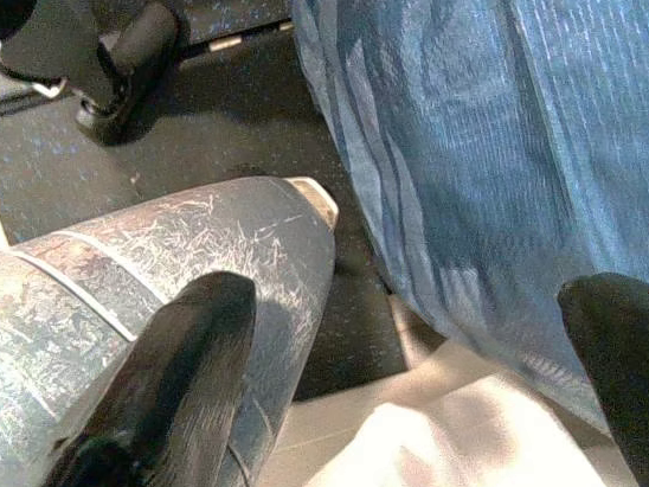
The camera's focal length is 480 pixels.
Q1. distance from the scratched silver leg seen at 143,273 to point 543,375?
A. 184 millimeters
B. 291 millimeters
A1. A

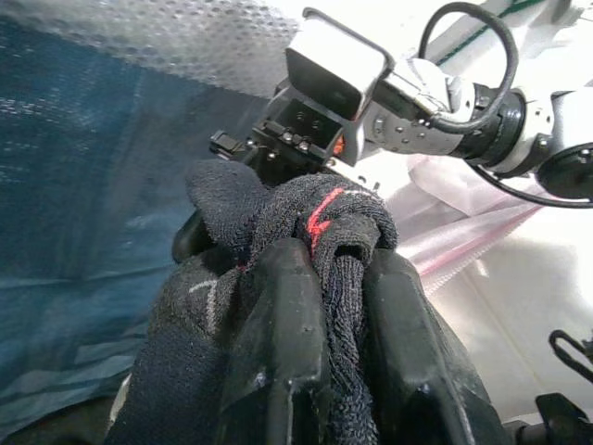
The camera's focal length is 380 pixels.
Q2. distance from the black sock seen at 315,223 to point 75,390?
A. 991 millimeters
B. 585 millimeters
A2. B

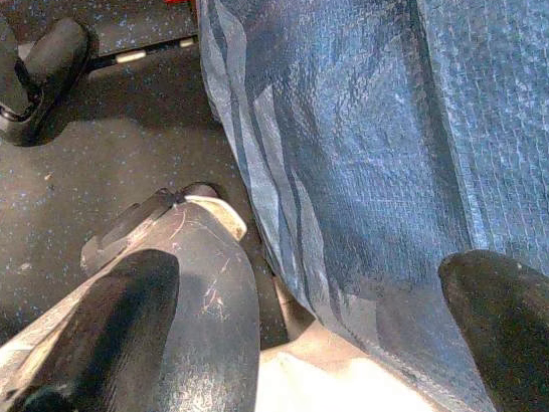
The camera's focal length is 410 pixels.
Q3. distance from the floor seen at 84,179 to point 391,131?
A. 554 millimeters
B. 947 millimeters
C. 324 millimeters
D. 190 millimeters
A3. A

